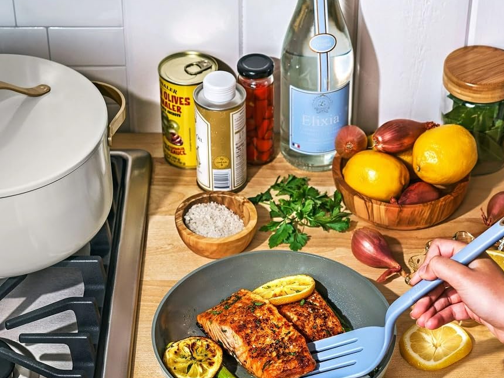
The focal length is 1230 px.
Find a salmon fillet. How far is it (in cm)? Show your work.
Pixel: (258, 338)
Opposite edges: (214, 306), (307, 373)
Size in the image = √((307 − 214)² + (373 − 306)²) = 115 px
Physical size ≈ 11.4 cm
Distance from the camera = focal length × physical size ÷ size in the image = 1230 × 11.4 ÷ 115 = 121.9 cm
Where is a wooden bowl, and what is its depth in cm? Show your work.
Pixel: (395, 210)
Opposite edges: (341, 194), (452, 212)
Size in the image = √((452 − 341)² + (212 − 194)²) = 112 px
Physical size ≈ 12.6 cm
Distance from the camera = focal length × physical size ÷ size in the image = 1230 × 12.6 ÷ 112 = 138.4 cm
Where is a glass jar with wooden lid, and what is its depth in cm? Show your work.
Pixel: (481, 101)
Opposite edges: (472, 45), (492, 172)
Size in the image = √((492 − 472)² + (172 − 45)²) = 129 px
Physical size ≈ 14.9 cm
Distance from the camera = focal length × physical size ÷ size in the image = 1230 × 14.9 ÷ 129 = 142.1 cm
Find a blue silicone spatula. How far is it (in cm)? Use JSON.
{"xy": [374, 338], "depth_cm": 122.2}
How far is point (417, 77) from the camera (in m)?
1.480
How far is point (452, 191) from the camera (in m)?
1.392
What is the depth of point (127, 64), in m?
1.462
